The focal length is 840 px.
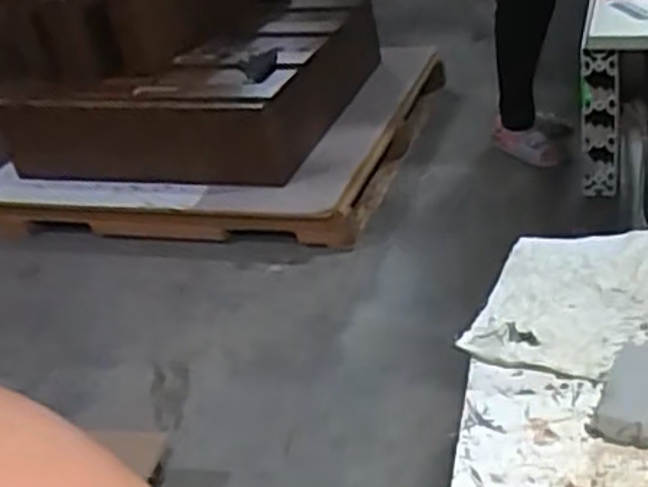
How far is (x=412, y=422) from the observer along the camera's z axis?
1923mm

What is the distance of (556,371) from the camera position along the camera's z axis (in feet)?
1.806

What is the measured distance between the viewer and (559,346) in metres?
0.564

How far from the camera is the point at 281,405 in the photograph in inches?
84.40

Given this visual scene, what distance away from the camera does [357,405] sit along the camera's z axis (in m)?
2.054

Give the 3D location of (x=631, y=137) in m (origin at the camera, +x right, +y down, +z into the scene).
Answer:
(0.572, -0.197, 1.501)

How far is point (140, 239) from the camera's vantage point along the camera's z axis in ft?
9.599

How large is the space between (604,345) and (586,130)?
2.473 feet

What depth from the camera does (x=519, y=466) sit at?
49.5 centimetres

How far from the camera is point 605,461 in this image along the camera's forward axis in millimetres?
484

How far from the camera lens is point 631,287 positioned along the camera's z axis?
609 mm

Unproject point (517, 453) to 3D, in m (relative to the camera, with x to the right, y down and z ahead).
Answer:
(0.120, 0.129, 0.504)

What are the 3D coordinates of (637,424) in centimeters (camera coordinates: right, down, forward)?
(18.6, 10.7, 47.5)
